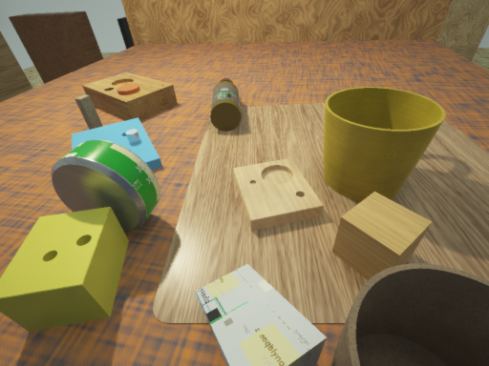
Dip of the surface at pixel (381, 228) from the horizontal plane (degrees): 0
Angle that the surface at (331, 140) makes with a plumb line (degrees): 6
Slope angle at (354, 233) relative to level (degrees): 90
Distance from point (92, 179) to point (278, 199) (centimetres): 16.0
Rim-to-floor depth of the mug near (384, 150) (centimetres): 8.2
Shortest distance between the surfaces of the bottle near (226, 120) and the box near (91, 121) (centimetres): 18.2
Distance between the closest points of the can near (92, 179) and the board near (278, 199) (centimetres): 7.7
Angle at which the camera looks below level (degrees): 39
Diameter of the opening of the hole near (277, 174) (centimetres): 3.5
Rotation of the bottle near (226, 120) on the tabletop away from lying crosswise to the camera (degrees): 87
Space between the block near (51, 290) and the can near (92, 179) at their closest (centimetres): 0.5
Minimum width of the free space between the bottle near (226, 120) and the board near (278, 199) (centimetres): 11.3
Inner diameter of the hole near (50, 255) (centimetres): 0.9
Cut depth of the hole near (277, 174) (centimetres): 0.6
